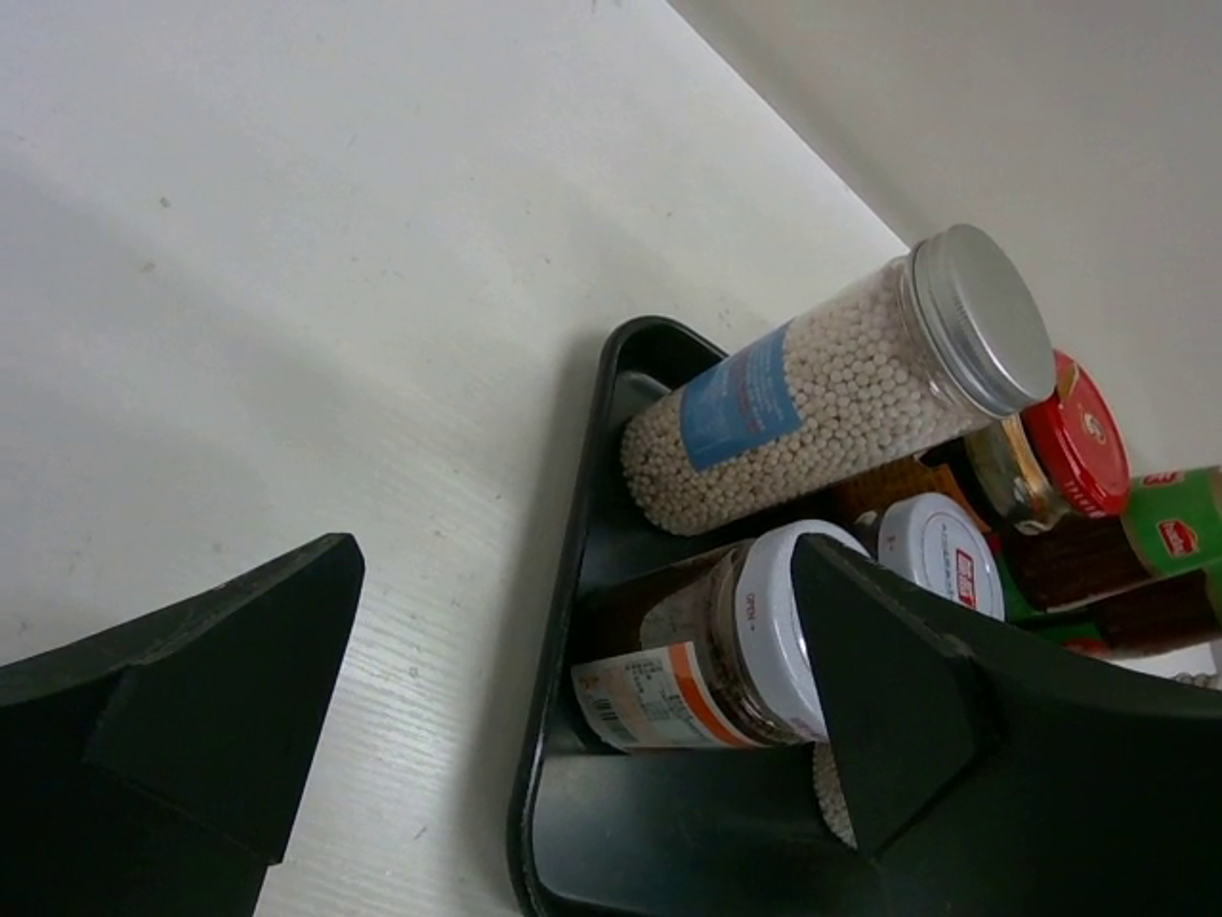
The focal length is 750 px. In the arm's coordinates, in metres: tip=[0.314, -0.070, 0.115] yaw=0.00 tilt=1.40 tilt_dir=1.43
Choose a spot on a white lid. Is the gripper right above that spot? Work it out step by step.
White lid: pixel (930, 543)
Spot straight below the gripper: (366, 647)
Offset right in the image ~ 0.154 m
Offset up in the image ~ 0.039 m
Image right, in the arm's axes = (cos(yaw), sin(yaw)) = (cos(0.00), sin(0.00)) = (1.000, 0.000)
Image up, in the arm's axes = (-sin(yaw), cos(yaw)) = (0.000, 1.000)
Move = offset right * image right + offset up * image up = 0.154 * (1.000, 0.000) + 0.039 * (0.000, 1.000) = (0.154, 0.039) m
Target = tip + move = (0.314, -0.070) + (0.154, 0.039) = (0.468, -0.031) m
Distance to move = sqrt(0.154**2 + 0.039**2) = 0.159 m
Lined up (within 0.02 m)? 0.159 >= 0.02, so no
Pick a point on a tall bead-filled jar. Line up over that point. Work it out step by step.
Tall bead-filled jar: pixel (930, 348)
Spot straight below the gripper: (366, 647)
Offset right in the image ~ 0.093 m
Offset up in the image ~ 0.069 m
Image right, in the arm's axes = (cos(yaw), sin(yaw)) = (cos(0.00), sin(0.00)) = (1.000, 0.000)
Image up, in the arm's axes = (-sin(yaw), cos(yaw)) = (0.000, 1.000)
Move = offset right * image right + offset up * image up = 0.093 * (1.000, 0.000) + 0.069 * (0.000, 1.000) = (0.093, 0.069) m
Target = tip + move = (0.314, -0.070) + (0.093, 0.069) = (0.407, -0.001) m
Distance to move = sqrt(0.093**2 + 0.069**2) = 0.116 m
Lined up before the move (within 0.02 m)? 0.116 >= 0.02, so no
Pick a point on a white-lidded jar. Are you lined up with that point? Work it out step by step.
White-lidded jar: pixel (690, 658)
Spot straight below the gripper: (366, 647)
Offset right in the image ~ 0.069 m
Offset up in the image ~ -0.006 m
Image right, in the arm's axes = (cos(yaw), sin(yaw)) = (cos(0.00), sin(0.00)) = (1.000, 0.000)
Image up, in the arm's axes = (-sin(yaw), cos(yaw)) = (0.000, 1.000)
Move = offset right * image right + offset up * image up = 0.069 * (1.000, 0.000) + (-0.006) * (0.000, 1.000) = (0.069, -0.006) m
Target = tip + move = (0.314, -0.070) + (0.069, -0.006) = (0.383, -0.076) m
Distance to move = sqrt(0.069**2 + (-0.006)**2) = 0.069 m
Lined up (within 0.02 m)? 0.069 >= 0.02, so no
